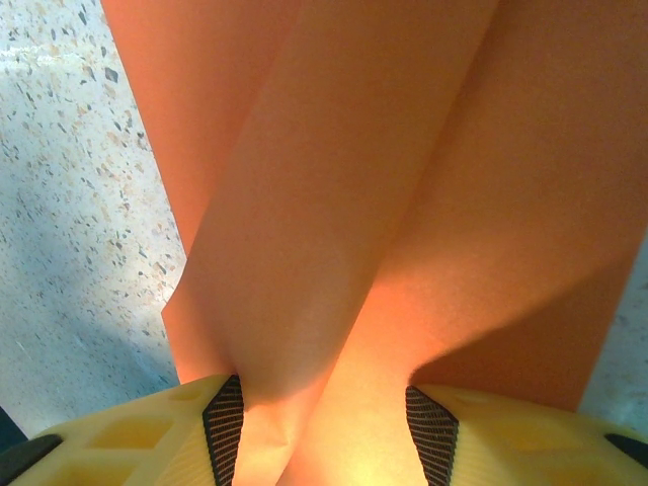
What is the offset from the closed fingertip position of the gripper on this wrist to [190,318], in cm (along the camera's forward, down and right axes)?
(0.8, -1.6, -3.6)

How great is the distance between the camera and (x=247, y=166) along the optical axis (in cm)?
7.6

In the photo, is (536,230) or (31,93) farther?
(31,93)

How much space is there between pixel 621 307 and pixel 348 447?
0.263ft

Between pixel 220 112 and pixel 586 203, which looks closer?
pixel 586 203

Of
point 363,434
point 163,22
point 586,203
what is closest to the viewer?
point 586,203

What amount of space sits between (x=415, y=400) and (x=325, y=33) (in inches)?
2.92

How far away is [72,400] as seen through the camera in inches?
11.05

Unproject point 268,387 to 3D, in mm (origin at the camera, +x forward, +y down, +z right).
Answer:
(98, 35, -14)

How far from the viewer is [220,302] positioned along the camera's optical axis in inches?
3.65

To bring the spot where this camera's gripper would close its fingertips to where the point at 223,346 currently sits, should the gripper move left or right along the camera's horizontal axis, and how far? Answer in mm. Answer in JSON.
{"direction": "left", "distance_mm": 27}

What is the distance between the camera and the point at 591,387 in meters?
0.067

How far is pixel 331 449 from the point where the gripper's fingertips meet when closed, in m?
0.033

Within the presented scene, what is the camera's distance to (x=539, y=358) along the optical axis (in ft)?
0.227

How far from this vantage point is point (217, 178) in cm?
8.9

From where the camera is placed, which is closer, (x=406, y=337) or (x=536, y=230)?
(x=536, y=230)

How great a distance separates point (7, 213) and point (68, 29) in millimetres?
116

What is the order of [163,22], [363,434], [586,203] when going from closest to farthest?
[586,203] < [163,22] < [363,434]

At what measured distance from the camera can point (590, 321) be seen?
0.203ft

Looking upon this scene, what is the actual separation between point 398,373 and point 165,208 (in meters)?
0.073

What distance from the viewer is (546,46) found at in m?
0.049

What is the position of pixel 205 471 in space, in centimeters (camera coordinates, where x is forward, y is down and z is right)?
(6.9, 4.0, -2.1)

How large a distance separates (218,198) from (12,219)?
145mm

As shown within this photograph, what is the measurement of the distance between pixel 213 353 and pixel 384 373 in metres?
0.044

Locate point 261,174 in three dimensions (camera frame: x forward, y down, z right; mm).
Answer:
(75, -14, -12)

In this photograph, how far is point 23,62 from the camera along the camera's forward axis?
0.360ft

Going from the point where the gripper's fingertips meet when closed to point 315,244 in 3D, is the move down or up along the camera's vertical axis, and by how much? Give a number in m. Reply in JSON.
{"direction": "up", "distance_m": 0.035}
